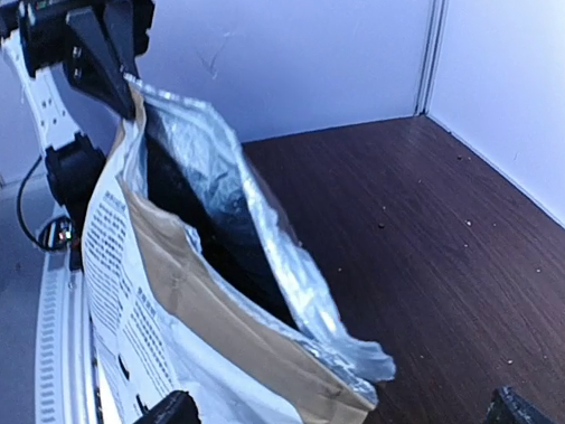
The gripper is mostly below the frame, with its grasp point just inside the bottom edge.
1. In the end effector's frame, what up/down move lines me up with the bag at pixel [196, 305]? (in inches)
Up by 0.8 in.
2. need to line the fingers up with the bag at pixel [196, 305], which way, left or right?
Left.
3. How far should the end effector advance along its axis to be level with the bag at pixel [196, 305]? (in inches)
0.8 in.
